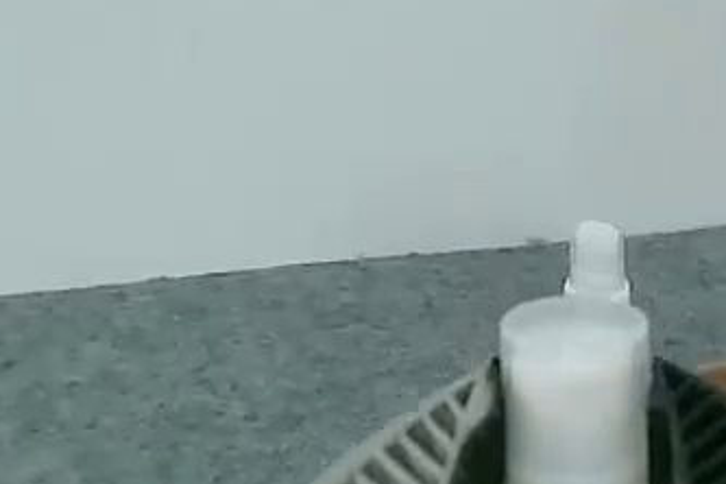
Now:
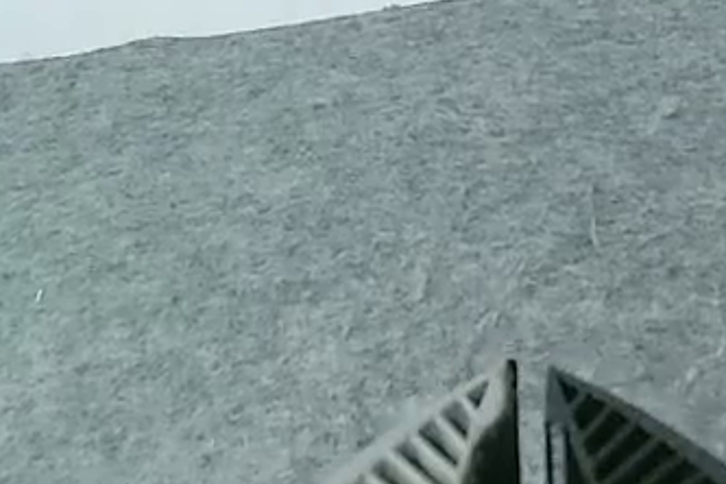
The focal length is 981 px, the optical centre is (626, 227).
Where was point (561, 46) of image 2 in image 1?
[320, 329]
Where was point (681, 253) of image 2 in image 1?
out of view
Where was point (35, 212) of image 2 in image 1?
out of view
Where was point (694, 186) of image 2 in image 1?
hidden
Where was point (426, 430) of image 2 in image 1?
on the gripper
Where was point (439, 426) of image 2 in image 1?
on the gripper
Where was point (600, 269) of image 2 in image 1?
out of view
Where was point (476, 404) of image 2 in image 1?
on the gripper
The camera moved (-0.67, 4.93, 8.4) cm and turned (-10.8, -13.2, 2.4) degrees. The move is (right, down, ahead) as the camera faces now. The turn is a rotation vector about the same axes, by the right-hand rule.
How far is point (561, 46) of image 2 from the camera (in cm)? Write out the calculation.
Match in image 1: (320, 329)
Lens distortion: small
Without the rotation = (320, 329) rotated by (10.8, 13.2, -2.4) degrees = (557, 150)
Shift in y = 150 − 46 = 104 px
Pixels from centre = 150 − 227 = -77 px
Depth = (focal length × move down − pixels from centre × move ahead) / shift = (981 × 4.93 − (-77) × 8.4) / 104 = (4836.33 − (-646.8)) / 104 = 5483.13 / 104 = 52.7 cm
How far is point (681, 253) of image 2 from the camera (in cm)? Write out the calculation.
Match in image 1: out of view, so can't triangulate
Depth ≈ 42.8 cm
